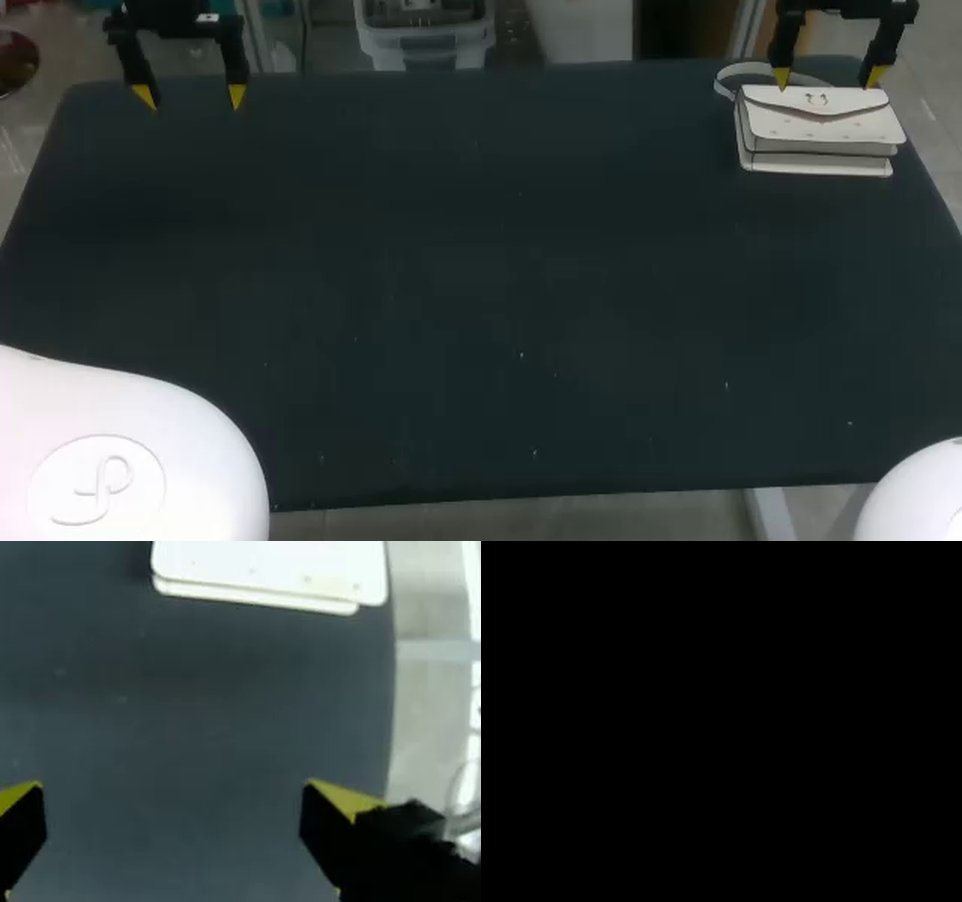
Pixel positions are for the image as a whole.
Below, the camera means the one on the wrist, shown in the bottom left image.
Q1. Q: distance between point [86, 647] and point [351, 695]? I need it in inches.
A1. 10.3 in.

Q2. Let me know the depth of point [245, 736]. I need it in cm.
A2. 34.5 cm.

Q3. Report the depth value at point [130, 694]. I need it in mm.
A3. 318 mm.

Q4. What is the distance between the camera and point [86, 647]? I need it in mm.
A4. 302 mm.

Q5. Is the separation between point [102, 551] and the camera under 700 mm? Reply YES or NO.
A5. YES.

